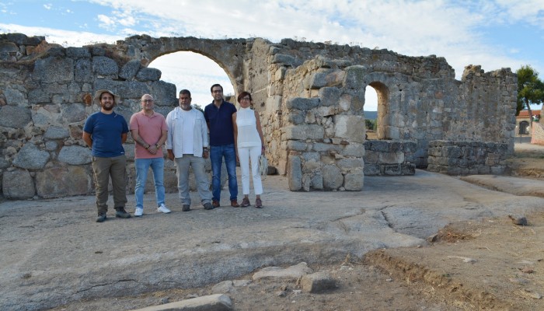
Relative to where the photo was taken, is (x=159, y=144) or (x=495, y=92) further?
(x=495, y=92)

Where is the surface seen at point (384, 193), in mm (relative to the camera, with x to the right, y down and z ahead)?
(1949, 654, 6988)

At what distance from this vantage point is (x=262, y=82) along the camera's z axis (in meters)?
11.6

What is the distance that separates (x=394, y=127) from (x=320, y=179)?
7.57 m

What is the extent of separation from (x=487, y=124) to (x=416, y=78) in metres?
4.34

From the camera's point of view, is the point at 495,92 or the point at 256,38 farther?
the point at 495,92

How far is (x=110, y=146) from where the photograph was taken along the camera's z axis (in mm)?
4562

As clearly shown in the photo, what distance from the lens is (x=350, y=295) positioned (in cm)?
287

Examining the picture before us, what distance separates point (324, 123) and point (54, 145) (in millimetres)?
4327

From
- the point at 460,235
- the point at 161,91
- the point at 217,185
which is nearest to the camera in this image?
the point at 460,235

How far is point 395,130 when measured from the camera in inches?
542

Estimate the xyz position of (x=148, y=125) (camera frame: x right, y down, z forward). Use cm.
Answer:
(-152, -37, 493)

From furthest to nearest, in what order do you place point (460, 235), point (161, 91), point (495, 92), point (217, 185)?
point (495, 92), point (161, 91), point (217, 185), point (460, 235)

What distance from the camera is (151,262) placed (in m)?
3.10

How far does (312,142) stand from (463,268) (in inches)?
164

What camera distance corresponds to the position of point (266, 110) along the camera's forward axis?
1110 centimetres

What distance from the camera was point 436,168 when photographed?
11352 mm

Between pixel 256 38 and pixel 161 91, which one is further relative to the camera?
pixel 256 38

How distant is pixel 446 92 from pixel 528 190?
27.4 ft

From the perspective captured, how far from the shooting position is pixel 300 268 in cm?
329

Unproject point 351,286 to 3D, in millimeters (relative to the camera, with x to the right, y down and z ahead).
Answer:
(598, 983, 3021)

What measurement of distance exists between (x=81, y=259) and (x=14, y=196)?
338 centimetres

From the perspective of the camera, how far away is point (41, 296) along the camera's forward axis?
263cm
